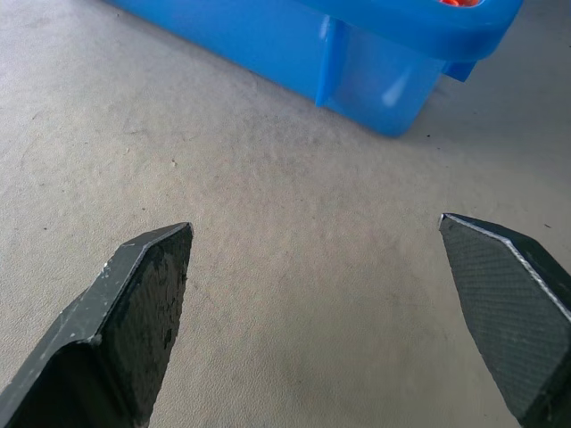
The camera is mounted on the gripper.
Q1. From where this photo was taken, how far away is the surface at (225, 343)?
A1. 10 cm

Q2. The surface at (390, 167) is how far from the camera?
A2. 14 cm

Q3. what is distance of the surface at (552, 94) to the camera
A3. 17 cm

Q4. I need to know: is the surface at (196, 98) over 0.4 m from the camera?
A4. no

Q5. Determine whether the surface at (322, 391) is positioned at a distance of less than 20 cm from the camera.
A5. yes

